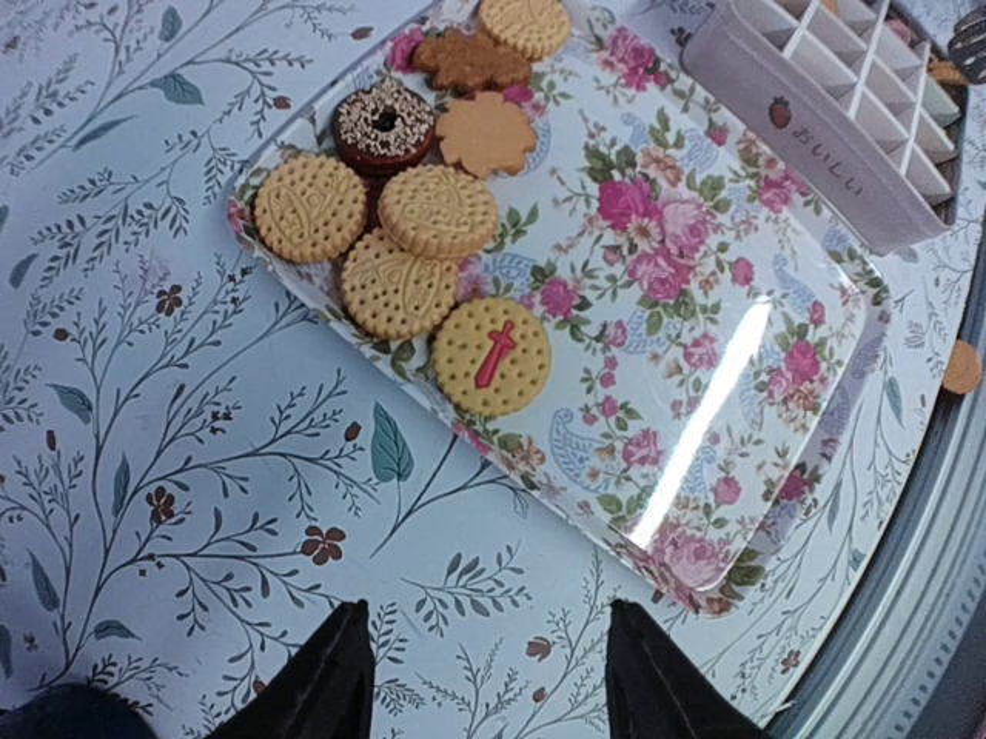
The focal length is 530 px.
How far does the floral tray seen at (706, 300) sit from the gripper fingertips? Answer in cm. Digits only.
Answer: 19.1
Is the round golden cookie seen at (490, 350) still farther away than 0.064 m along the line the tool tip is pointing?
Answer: yes
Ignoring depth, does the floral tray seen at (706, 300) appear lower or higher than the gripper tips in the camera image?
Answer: higher
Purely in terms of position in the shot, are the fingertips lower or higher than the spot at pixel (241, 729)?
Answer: higher
